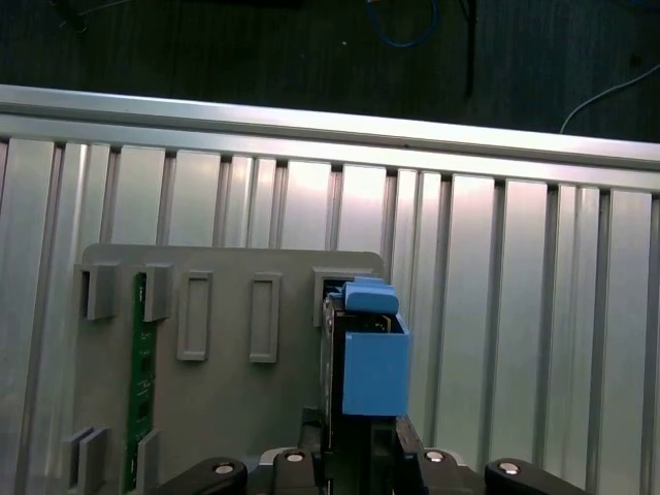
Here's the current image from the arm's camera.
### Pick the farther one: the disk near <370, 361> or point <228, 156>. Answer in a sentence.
From the camera's viewpoint, the farther of the disk near <370, 361> and point <228, 156> is point <228, 156>.

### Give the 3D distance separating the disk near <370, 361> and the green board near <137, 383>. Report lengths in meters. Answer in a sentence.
distance from the disk near <370, 361> to the green board near <137, 383> is roughly 0.193 meters

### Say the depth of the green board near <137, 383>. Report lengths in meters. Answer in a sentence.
The estimated depth of the green board near <137, 383> from the camera is 0.254 meters.

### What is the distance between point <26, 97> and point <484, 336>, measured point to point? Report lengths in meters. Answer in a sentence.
Point <26, 97> and point <484, 336> are 0.365 meters apart.

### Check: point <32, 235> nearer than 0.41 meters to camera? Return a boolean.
true

